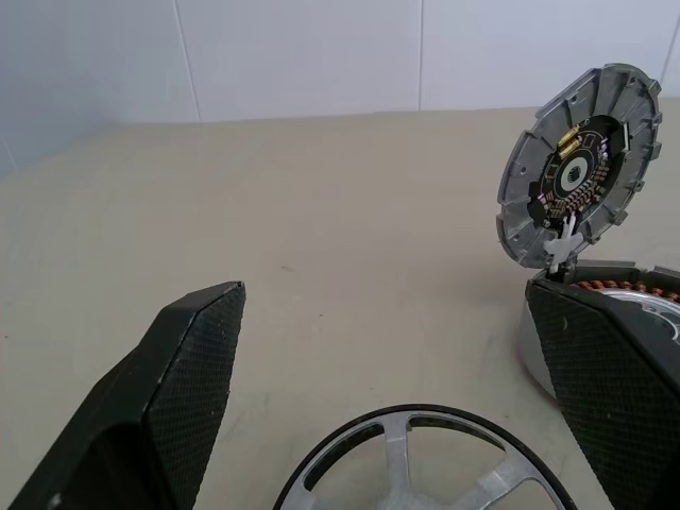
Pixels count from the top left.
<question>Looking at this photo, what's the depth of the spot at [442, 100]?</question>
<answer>67.6 centimetres</answer>
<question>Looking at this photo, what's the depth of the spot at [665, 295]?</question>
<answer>19.5 centimetres</answer>
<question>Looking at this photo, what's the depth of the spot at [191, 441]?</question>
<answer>7.0 centimetres</answer>
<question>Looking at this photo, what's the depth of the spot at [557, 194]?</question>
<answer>19.1 centimetres</answer>
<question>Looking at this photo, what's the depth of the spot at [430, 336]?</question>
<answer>21.1 centimetres</answer>
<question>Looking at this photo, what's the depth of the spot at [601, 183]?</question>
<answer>19.9 centimetres</answer>
